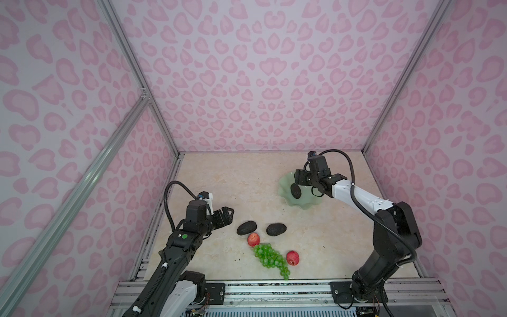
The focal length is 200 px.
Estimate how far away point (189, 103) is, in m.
1.01
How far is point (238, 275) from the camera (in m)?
0.80
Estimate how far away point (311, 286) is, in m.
0.78
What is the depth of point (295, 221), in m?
0.94
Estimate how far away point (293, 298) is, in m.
0.74
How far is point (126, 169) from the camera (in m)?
0.83
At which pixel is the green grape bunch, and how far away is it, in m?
(270, 258), 0.794 m
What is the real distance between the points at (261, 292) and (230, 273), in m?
0.14
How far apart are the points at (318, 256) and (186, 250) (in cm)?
56.0
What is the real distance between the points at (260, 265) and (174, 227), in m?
0.39
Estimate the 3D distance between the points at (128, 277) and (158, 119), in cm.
75.6
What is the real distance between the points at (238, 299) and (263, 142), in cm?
81.7
